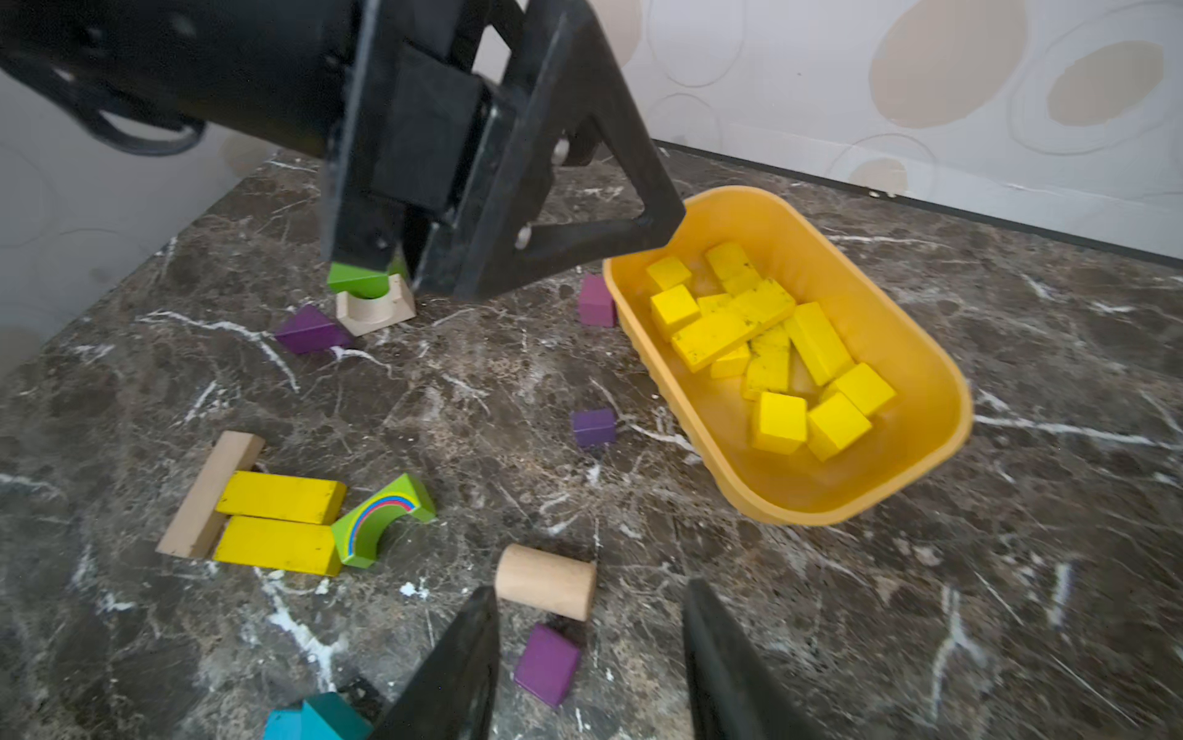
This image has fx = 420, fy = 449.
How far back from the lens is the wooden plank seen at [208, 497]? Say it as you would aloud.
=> three hundred eighteen millimetres
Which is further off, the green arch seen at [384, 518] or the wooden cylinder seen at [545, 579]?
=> the green arch
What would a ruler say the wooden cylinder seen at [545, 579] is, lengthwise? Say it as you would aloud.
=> sixty-two millimetres
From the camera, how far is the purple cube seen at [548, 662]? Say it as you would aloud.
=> two hundred thirty-four millimetres
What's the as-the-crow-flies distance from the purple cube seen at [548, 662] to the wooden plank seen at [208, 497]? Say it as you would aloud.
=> two hundred eighty-nine millimetres
